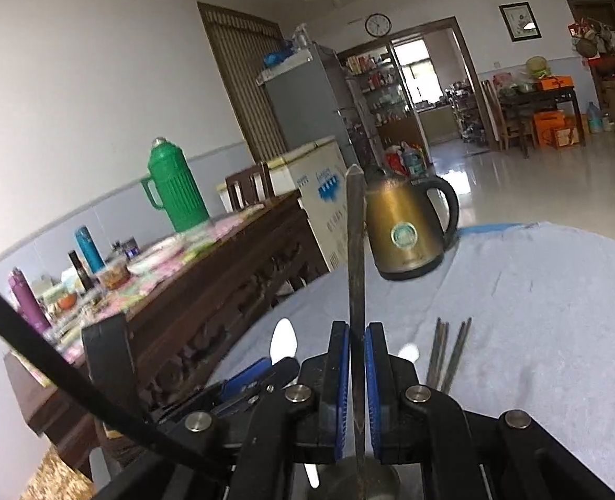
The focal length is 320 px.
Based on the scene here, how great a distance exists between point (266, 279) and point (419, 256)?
42.2 centimetres

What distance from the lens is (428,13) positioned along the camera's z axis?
324.5 centimetres

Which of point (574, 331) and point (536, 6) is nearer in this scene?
point (574, 331)

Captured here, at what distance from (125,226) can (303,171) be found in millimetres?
1120

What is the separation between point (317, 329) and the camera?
626mm

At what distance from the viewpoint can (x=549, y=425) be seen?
0.235m

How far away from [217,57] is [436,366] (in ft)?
9.380

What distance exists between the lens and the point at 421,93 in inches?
160.36

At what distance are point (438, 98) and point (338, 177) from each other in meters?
2.704

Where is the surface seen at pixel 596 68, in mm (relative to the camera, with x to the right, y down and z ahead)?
(3787, -2501, 2452)

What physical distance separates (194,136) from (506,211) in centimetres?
232.1

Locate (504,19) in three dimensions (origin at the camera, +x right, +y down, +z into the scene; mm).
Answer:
(2484, -3100, 2834)

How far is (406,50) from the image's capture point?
12.424 ft

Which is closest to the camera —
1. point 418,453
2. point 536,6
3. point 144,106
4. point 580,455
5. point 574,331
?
point 418,453

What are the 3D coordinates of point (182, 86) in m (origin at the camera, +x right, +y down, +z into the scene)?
(-0.947, -1.168, 1.998)

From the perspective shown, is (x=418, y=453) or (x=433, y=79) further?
(x=433, y=79)

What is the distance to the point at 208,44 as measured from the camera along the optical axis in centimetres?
227.9

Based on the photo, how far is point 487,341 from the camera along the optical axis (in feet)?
1.314

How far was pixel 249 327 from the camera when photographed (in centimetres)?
77.1

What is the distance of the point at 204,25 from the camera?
2.234 metres

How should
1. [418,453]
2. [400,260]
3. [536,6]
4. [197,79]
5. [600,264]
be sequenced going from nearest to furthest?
[418,453], [600,264], [400,260], [197,79], [536,6]

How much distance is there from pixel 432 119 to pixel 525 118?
57.24 inches

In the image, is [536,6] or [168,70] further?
[536,6]
